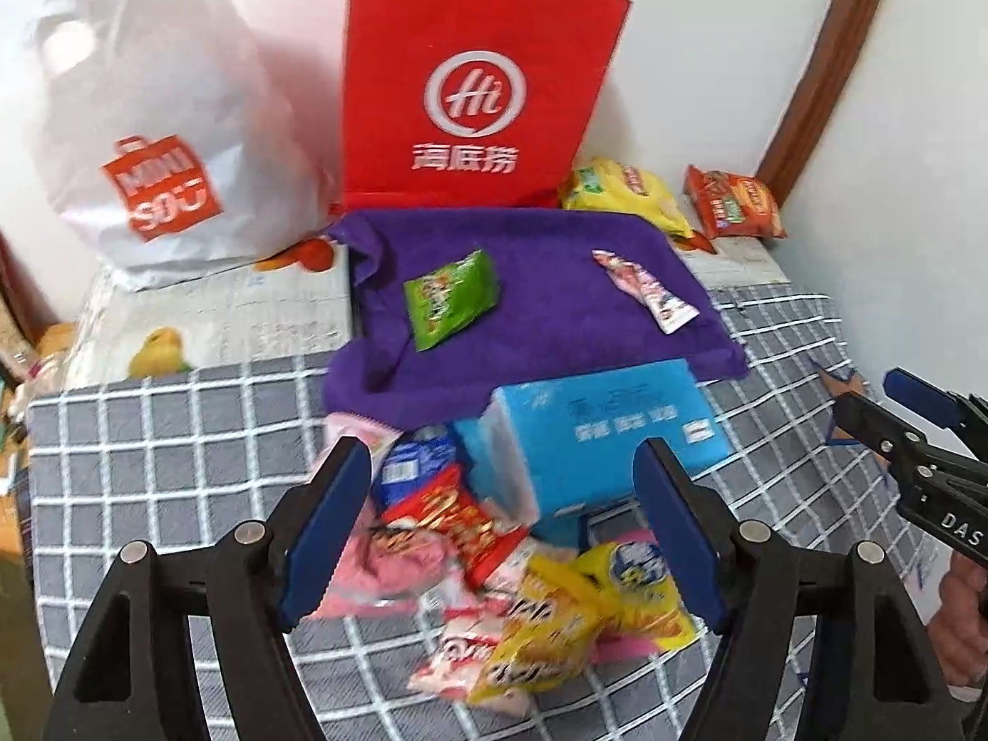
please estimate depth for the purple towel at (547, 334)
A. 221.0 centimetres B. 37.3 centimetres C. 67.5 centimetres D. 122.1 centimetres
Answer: B.
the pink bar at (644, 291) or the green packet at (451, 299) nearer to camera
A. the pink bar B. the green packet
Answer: B.
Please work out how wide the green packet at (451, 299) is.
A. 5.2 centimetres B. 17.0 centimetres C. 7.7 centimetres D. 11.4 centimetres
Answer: A.
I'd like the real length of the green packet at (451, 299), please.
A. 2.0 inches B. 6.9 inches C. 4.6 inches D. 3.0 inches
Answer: D.
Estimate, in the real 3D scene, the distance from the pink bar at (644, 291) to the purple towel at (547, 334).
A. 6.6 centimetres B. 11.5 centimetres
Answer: B.
